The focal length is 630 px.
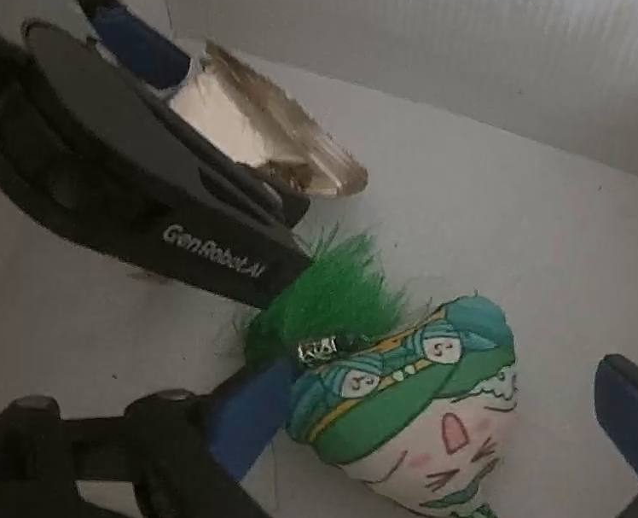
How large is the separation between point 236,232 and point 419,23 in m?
0.147

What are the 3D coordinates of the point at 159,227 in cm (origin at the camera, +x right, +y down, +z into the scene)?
(-3.3, -0.6, 13.0)

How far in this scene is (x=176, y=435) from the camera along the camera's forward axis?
0.084m

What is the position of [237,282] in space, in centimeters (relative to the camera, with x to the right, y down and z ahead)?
(-2.0, 0.6, 15.2)

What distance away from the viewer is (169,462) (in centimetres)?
7.7

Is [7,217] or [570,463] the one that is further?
[7,217]

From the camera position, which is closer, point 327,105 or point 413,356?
point 413,356

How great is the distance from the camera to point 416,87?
27.6cm

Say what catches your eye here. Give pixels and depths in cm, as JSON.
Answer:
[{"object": "stuffed toy", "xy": [433, 420], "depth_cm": 18.6}, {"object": "green tuft", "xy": [337, 297], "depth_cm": 23.9}]

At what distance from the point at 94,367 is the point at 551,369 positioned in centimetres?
18.0

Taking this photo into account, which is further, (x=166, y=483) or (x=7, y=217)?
(x=7, y=217)

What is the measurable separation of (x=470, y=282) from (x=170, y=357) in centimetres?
12.2

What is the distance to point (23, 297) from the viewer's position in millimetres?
255

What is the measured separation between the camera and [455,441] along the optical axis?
0.607ft

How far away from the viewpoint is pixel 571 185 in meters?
0.262

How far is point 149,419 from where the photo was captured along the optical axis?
3.49 inches

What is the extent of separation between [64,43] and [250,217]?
59 mm

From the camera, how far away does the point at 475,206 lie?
0.857ft
